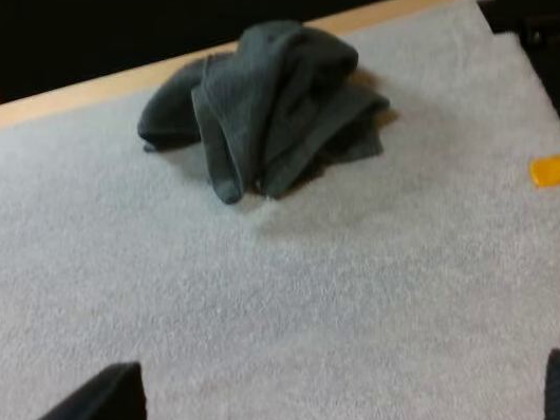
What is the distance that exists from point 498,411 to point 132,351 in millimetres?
220

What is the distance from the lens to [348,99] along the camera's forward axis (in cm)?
47.7

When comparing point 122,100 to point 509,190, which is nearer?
point 509,190

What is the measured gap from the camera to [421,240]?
410 mm

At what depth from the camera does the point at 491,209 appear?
0.412 m

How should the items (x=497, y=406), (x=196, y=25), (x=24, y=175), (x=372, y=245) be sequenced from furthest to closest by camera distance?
(x=196, y=25)
(x=24, y=175)
(x=372, y=245)
(x=497, y=406)

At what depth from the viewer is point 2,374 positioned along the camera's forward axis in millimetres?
422

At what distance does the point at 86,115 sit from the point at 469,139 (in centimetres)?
34.7

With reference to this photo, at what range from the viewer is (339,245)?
1.389ft

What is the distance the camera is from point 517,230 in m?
0.397

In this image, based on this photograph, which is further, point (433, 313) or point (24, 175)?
point (24, 175)

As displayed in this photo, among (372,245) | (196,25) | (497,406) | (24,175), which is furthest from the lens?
(196,25)

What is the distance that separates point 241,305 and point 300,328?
4.5 centimetres

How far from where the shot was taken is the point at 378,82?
0.534m

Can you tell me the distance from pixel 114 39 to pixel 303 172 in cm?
57.2

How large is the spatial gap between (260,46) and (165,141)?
117 mm

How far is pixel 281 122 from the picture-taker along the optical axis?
1.508 ft

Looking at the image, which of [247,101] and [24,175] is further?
[24,175]

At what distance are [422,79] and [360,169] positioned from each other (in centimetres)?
11.0

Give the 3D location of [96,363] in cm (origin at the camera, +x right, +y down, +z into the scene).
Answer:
(-11.4, 9.6, 40.8)

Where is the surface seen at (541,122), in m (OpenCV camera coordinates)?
(0.186, -0.062, 0.455)

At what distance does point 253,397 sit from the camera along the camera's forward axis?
1.192 ft

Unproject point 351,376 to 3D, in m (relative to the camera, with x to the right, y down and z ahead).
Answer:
(0.040, 0.093, 0.357)
